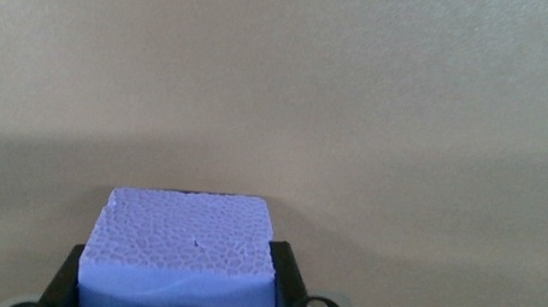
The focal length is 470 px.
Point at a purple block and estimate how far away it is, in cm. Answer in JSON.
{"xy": [177, 277], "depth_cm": 13.2}
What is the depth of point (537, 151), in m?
0.179
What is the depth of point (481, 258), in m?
0.184
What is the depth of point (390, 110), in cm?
18.6
